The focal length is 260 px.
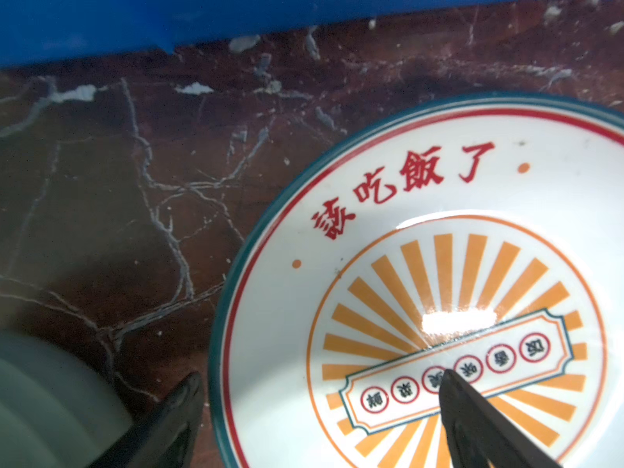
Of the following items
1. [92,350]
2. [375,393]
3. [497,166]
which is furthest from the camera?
[92,350]

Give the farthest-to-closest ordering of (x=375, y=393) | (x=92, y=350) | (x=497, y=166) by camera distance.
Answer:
1. (x=92, y=350)
2. (x=375, y=393)
3. (x=497, y=166)

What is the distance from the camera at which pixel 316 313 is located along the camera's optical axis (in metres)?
0.107

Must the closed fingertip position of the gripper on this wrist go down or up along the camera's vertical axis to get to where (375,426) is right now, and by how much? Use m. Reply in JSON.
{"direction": "down", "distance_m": 0.028}

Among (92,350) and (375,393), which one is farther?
(92,350)

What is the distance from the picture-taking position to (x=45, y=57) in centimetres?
11.2

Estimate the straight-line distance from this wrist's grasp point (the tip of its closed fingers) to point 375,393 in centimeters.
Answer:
3.4

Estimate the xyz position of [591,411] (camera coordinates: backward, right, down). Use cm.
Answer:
(-10.6, 11.9, 7.0)

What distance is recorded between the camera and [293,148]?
0.112 m

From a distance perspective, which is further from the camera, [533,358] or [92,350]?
[92,350]

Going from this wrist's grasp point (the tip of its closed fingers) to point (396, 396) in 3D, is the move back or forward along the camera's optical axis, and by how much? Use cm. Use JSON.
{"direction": "forward", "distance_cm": 1.8}

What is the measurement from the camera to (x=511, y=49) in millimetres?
98

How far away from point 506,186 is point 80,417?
174 millimetres

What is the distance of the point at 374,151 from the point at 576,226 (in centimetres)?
8.2

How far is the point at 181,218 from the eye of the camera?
0.121 metres

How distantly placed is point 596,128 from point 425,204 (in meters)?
0.055

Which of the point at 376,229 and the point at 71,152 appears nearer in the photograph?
the point at 376,229

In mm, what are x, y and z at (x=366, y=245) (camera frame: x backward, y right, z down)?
(-102, 22, 4)

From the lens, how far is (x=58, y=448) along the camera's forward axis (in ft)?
0.288

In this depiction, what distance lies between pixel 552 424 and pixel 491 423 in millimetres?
77

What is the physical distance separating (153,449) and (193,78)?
0.121 metres

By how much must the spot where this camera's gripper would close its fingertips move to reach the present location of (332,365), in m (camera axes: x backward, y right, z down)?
(-0.017, 0.006, 0.002)

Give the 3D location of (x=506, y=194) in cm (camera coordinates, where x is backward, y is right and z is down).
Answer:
(-9.4, 7.2, -1.4)

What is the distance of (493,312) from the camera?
10.5cm

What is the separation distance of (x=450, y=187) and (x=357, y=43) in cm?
6.5

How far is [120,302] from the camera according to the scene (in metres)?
0.129

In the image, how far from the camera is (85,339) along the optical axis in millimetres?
134
